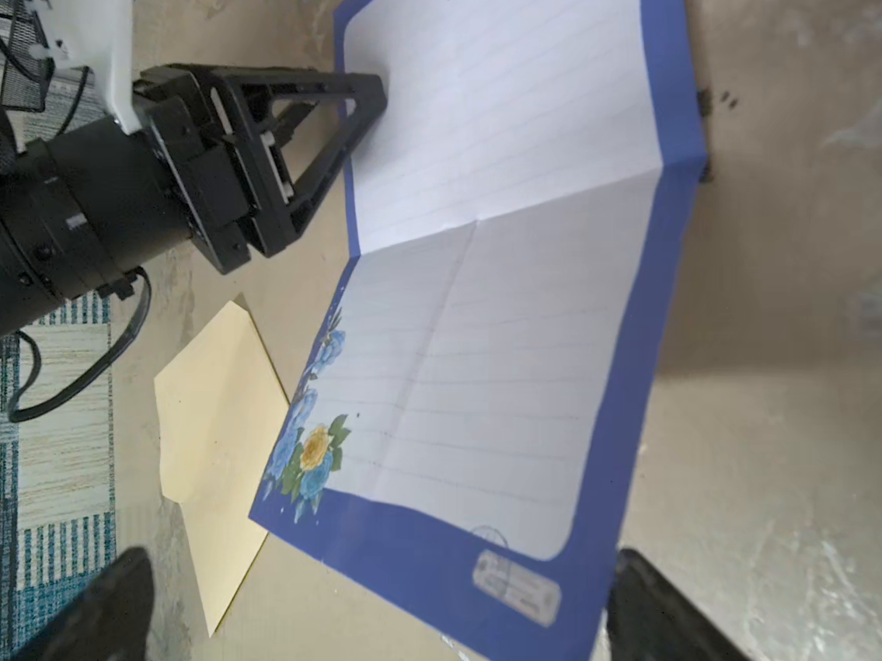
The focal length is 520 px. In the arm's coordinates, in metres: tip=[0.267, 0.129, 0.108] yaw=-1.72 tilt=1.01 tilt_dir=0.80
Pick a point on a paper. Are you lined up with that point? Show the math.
Paper: pixel (221, 399)
Spot straight below the gripper: (515, 528)
Offset right in the picture ≈ -0.326 m
Offset up in the picture ≈ -0.022 m, ignoring height (the point only appears above the landing spot because of the viewpoint)
Picture right, in the arm's axes = (cos(yaw), sin(yaw)) = (cos(-1.72), sin(-1.72)) = (-0.149, -0.989)
Picture up, in the arm's axes = (-sin(yaw), cos(yaw)) = (0.989, -0.149)
Move = offset right * picture right + offset up * picture up = -0.326 * (-0.149, -0.989) + (-0.022) * (0.989, -0.149) = (0.027, 0.326) m
Goal = tip + move = (0.267, 0.129) + (0.027, 0.326) = (0.294, 0.455) m
Distance to move = sqrt(0.027^2 + 0.326^2) = 0.327 m
Lined up (within 0.02 m)? 0.327 >= 0.02, so no
